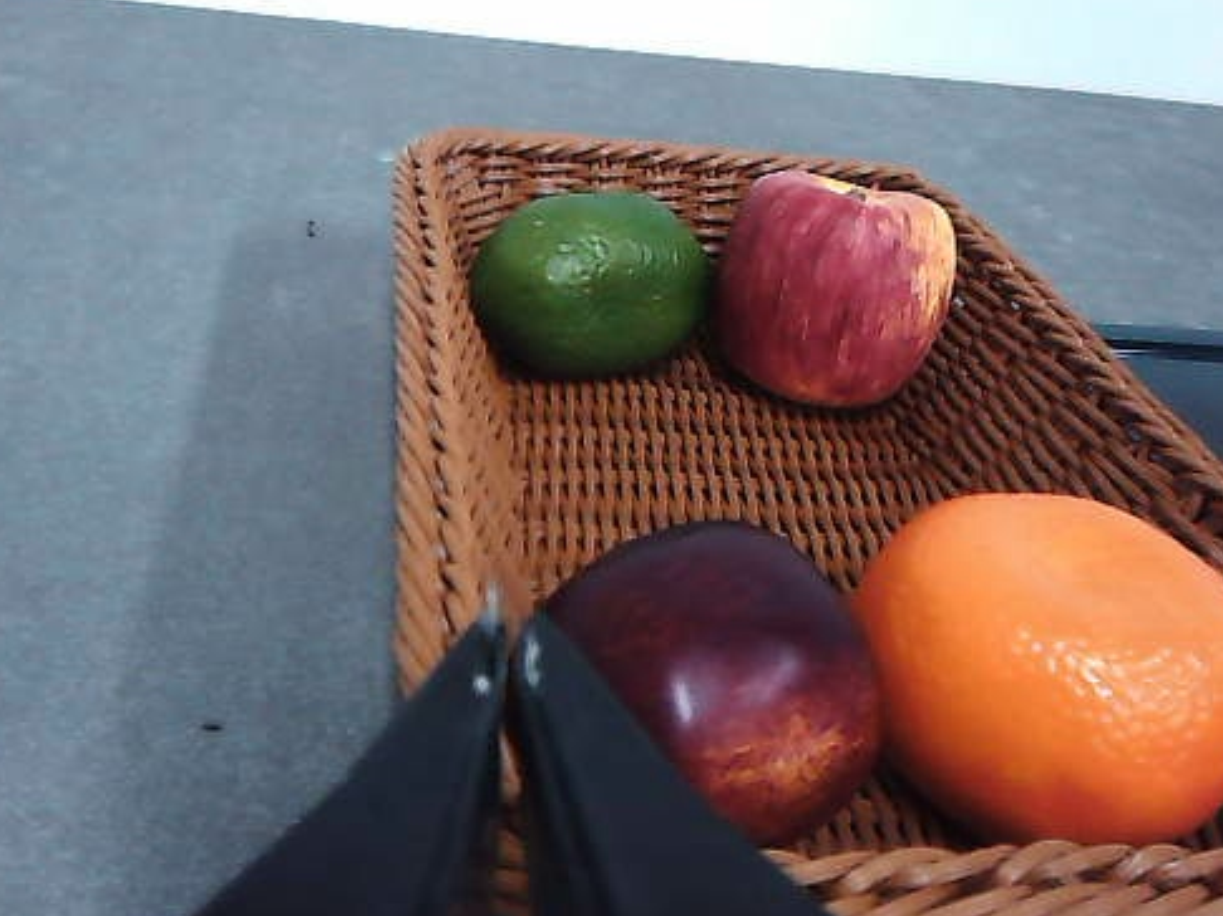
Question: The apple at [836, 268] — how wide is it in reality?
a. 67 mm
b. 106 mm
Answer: a

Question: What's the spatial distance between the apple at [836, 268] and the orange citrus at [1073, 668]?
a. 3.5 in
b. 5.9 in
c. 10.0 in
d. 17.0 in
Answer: b

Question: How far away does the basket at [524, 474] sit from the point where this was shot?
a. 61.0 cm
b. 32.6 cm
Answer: b

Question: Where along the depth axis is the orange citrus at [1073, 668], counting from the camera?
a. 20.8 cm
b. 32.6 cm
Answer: a

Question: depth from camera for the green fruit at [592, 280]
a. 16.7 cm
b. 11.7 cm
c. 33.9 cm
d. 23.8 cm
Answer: c

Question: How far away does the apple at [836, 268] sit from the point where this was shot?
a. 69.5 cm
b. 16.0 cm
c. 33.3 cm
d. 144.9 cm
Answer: c

